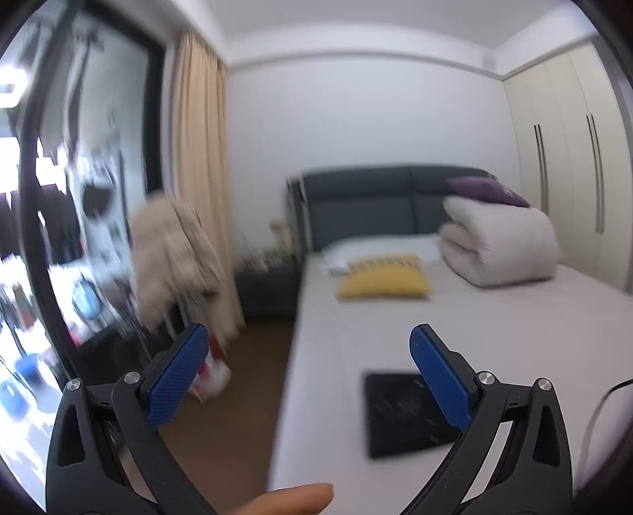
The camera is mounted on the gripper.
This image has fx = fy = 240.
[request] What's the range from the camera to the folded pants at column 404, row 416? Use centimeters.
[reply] 46.0 centimeters
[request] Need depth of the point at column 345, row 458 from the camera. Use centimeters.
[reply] 38.7 centimeters
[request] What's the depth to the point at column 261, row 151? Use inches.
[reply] 85.5 inches
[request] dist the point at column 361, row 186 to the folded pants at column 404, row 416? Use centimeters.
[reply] 193.7 centimeters
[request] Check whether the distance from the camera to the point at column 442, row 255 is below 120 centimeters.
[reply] No
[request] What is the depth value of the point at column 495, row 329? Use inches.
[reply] 28.8 inches
